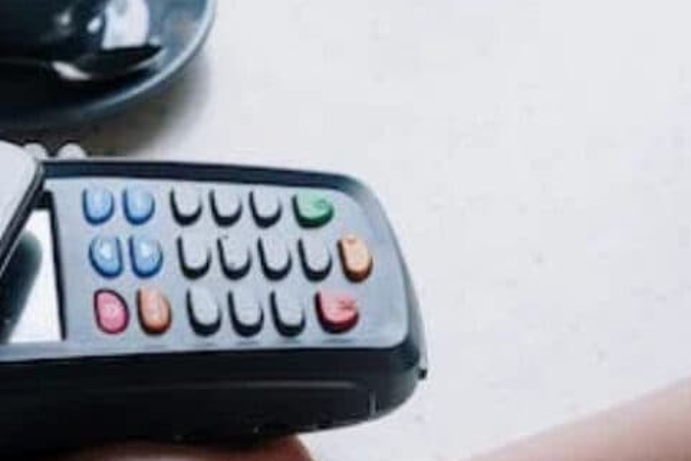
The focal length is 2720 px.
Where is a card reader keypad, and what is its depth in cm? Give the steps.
Location: (223, 263)
Endpoints: (62, 252), (400, 277)
Size in the image = sqrt((400 - 62)**2 + (277 - 252)**2) = 339 px
Actual size ~ 8.7 cm
Distance = focal length * actual size / size in the image = 2720 * 8.7 / 339 = 69.8 cm
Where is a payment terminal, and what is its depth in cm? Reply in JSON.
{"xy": [76, 341], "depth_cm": 68.2}
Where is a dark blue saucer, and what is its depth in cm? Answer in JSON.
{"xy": [9, 95], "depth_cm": 81.9}
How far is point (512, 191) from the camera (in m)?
0.784
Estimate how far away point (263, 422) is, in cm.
69.2
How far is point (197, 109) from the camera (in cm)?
82.5
